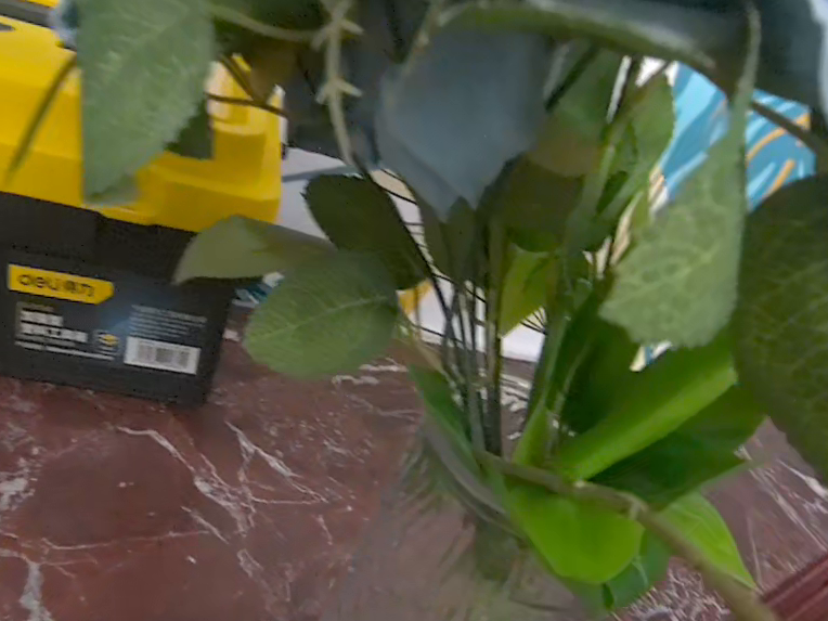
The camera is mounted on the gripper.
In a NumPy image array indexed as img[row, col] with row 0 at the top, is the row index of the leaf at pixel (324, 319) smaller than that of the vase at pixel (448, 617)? yes
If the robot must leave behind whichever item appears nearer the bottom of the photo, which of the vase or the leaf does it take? the leaf
